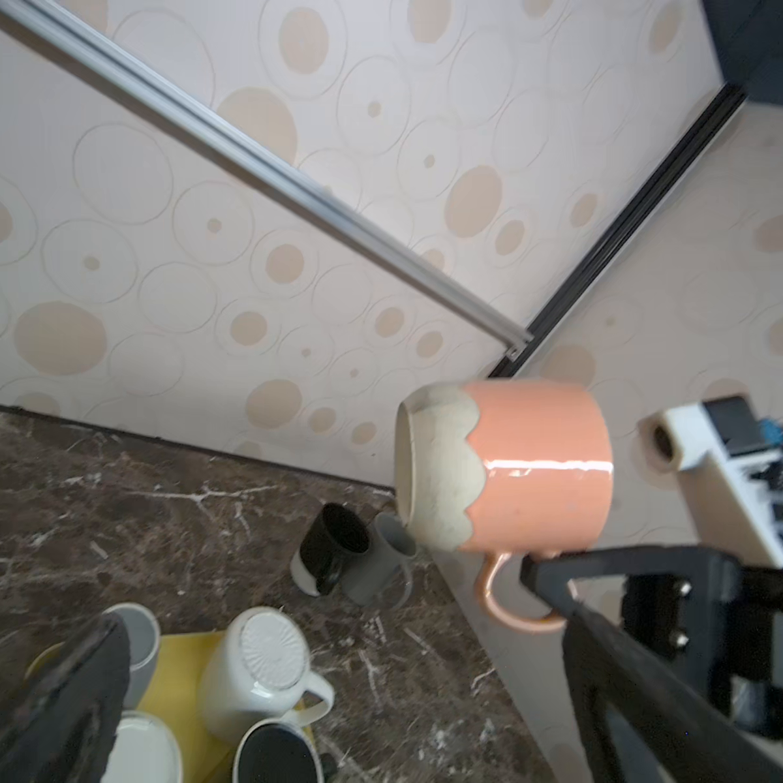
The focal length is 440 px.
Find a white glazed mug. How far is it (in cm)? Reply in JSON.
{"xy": [258, 675], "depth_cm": 40.1}
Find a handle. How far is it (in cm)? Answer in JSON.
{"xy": [315, 683], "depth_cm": 44.0}
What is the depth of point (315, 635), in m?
0.588
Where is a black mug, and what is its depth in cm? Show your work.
Pixel: (320, 556)
Edge pixels: (305, 537), (349, 564)
Span in the image = sqrt((349 - 305)^2 + (564 - 537)^2) = 52 px
Actual span: about 7.1 cm
Distance from the camera = focal length * actual span / span in the image = 440 * 7.1 / 52 = 60.1 cm
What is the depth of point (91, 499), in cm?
54.4
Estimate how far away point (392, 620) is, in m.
0.692
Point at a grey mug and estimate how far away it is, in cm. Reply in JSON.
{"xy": [367, 577], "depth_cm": 65.5}
